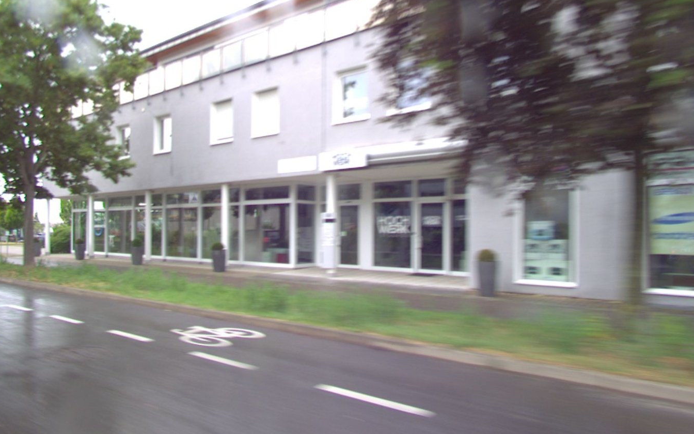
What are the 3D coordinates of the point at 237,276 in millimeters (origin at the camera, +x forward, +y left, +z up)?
(17223, 3713, -1951)

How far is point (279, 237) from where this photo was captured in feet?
86.3

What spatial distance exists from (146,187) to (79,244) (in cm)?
1086

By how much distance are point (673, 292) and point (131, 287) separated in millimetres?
11399

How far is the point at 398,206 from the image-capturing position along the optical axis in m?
18.5

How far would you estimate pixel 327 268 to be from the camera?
15330 millimetres

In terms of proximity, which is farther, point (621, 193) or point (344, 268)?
point (344, 268)

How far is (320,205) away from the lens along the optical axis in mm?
18527

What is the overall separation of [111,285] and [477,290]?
357 inches

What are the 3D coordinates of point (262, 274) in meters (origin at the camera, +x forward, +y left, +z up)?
(17.59, 2.93, -1.93)

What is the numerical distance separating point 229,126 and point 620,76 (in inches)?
574

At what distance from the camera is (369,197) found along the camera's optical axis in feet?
56.8

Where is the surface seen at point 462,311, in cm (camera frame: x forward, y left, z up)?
(1000, -217, -174)

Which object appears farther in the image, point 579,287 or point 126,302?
point 579,287

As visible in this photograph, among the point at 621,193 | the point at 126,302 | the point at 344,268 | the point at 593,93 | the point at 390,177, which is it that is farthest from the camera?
the point at 344,268

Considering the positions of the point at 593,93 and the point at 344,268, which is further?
the point at 344,268

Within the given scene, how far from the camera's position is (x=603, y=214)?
11.1 m

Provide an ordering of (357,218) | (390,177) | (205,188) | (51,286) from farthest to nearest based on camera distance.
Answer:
(357,218)
(205,188)
(390,177)
(51,286)

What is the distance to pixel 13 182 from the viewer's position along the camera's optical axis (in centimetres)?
1939

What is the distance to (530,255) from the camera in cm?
1212

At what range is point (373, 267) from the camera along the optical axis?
1716cm

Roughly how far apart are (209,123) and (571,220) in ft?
41.4

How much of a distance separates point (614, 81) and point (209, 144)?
15.2m
